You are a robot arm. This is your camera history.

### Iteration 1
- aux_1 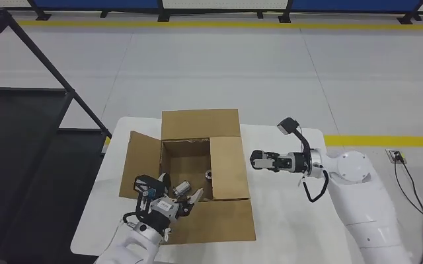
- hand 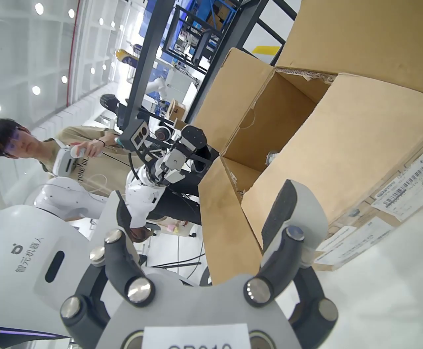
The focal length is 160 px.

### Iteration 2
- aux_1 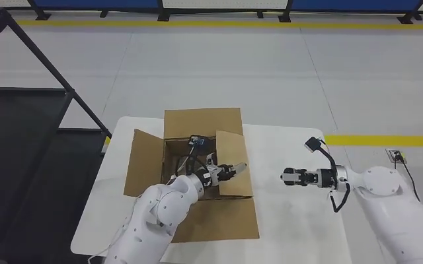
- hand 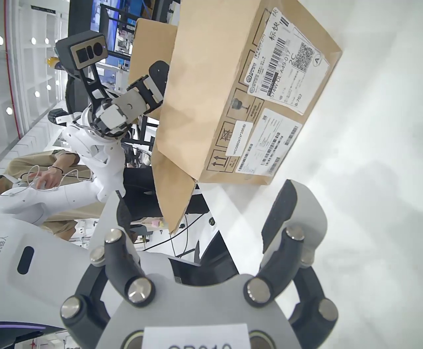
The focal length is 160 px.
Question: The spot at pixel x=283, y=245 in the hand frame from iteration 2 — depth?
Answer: Approx. 7.0 cm.

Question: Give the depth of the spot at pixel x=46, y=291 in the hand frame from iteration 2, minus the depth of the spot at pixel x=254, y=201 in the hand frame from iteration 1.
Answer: 6.9 cm.

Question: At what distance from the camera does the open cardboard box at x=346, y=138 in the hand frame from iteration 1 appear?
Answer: Approx. 16.6 cm.

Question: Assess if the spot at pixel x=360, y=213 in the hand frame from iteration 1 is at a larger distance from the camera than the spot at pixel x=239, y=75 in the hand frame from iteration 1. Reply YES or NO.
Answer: NO.

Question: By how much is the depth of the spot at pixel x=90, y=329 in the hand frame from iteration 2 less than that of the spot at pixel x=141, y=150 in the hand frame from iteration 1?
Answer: 31.3 cm.

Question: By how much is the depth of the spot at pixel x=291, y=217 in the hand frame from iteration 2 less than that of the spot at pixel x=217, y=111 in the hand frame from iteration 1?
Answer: 35.6 cm.

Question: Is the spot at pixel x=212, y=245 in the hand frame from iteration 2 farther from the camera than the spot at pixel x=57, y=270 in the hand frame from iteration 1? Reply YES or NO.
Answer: YES.

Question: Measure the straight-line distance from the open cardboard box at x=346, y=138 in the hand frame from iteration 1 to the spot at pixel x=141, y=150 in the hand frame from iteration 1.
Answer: Approx. 37.0 cm.

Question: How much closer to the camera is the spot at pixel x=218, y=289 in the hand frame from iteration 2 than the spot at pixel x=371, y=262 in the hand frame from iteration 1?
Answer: 16.4 cm.

